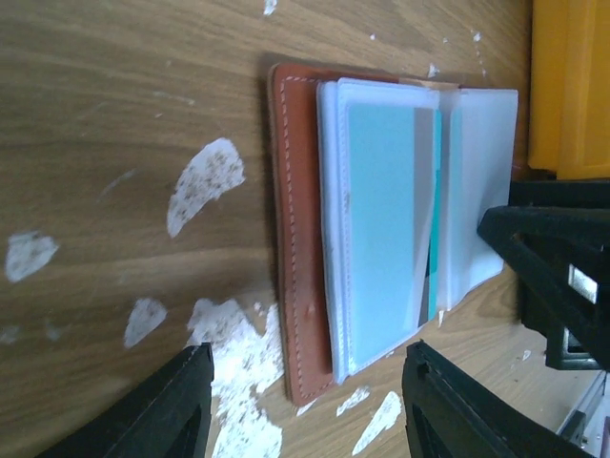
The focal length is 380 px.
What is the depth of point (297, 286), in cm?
11.2
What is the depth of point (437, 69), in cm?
15.7
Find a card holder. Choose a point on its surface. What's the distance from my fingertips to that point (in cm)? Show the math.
Where the fingertips would meet: pixel (306, 367), depth ≈ 9.5 cm
Card holder: pixel (379, 128), depth ≈ 11.8 cm
Forward = object depth - fingertip depth = 11.8 - 9.5 = 2.3 cm
Right of the fingertips ≈ 2.3 cm
Down from the fingertips ≈ -6.7 cm
Total distance = √(forward² + right² + down²) = √(2.3² + 2.3² + (-6.7)²) = 7.4 cm
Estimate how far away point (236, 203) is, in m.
0.099
